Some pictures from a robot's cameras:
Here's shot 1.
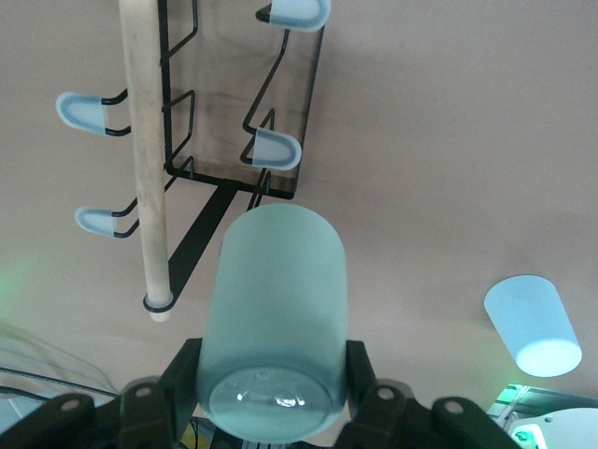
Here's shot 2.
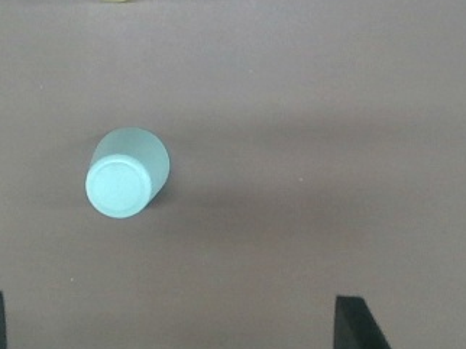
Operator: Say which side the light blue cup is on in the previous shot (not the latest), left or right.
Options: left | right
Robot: right
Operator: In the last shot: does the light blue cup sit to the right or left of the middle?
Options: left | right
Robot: left
